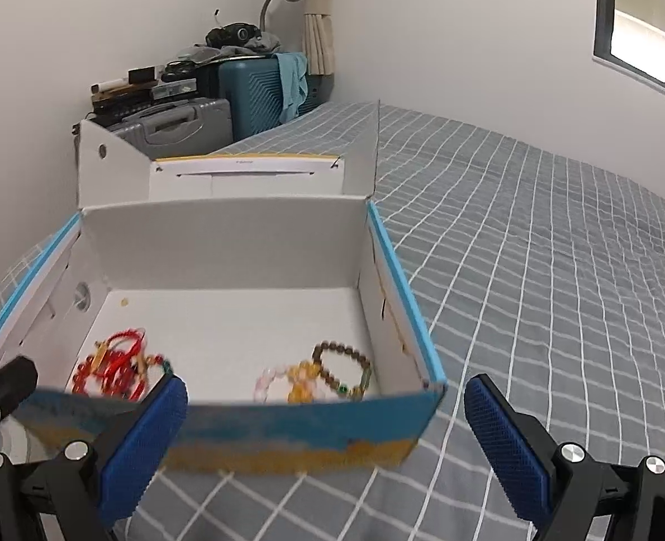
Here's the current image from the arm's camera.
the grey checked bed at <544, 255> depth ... 53.9 centimeters.
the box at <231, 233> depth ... 35.9 centimeters.
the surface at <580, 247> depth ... 57.6 centimeters.
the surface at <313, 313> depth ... 38.0 centimeters.
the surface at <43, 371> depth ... 23.2 centimeters.
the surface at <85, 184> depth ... 32.5 centimeters.
